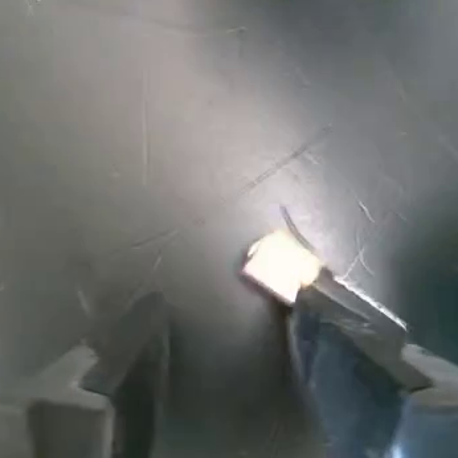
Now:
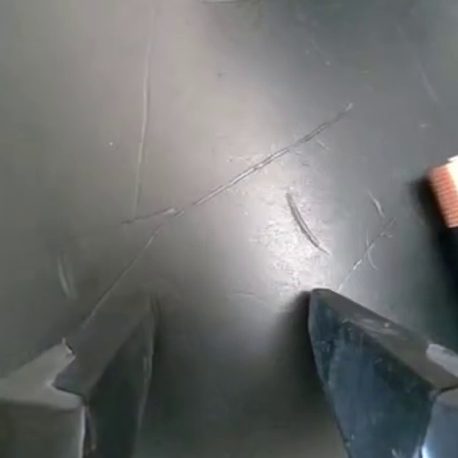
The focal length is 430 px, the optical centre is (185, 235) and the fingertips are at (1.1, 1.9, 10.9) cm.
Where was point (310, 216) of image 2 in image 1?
[303, 226]
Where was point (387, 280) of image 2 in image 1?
[379, 280]
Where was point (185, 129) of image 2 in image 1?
[185, 155]
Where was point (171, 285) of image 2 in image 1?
[180, 299]
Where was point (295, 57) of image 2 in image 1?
[280, 83]
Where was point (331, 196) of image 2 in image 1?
[322, 206]
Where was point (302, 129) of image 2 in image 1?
[291, 147]
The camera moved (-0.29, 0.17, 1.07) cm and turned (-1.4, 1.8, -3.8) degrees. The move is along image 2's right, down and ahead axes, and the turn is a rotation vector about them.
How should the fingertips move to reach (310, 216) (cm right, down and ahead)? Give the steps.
Match in image 1: (303, 226)
Lens distortion: small
With the camera's turn undone = (303, 226) rotated by (1.4, -1.8, 3.8) degrees = (289, 223)
Disparity in x = 289 - 310 = -21 px
Pixels from centre = 289 - 185 = 104 px
Depth = (focal length * move right - pixels from centre * move ahead) / disparity = (430 * (-0.29) - 104 * 1.07) / (-21) = (-124.7 - 111.28) / (-21) = -235.98 / (-21) = 11.2 cm
Right of the camera = (x - centre x) * depth / focal length = (310 - 185) * 11.2 / 430 = 3.3 cm
Down from the camera = (y - centre y) * depth / focal length = (216 - 235) * 11.2 / 430 = -0.5 cm
Offset = (right, down, depth) - fingertips = (3.3, -0.5, 11.2) - (1.1, 1.9, 10.9) = (2.2, -2.4, 0.3) cm
Would closing now pinch that exact spot? no
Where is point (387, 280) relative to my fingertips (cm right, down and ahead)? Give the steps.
Match in image 1: (379, 280)
Lens distortion: small
With the camera's turn undone = (379, 280) rotated by (1.4, -1.8, 3.8) degrees = (360, 281)
Disparity in x = 360 - 387 = -27 px
Pixels from centre = 360 - 185 = 175 px
Depth = (focal length * move right - pixels from centre * move ahead) / disparity = (430 * (-0.29) - 175 * 1.07) / (-27) = (-124.7 - 187.25) / (-27) = -311.95 / (-27) = 11.6 cm
Right of the camera = (x - centre x) * depth / focal length = (387 - 185) * 11.6 / 430 = 5.4 cm
Down from the camera = (y - centre y) * depth / focal length = (280 - 235) * 11.6 / 430 = 1.2 cm
Offset = (right, down, depth) - fingertips = (5.4, 1.2, 11.6) - (1.1, 1.9, 10.9) = (4.3, -0.7, 0.7) cm
Would closing now pinch that exact spot? maybe
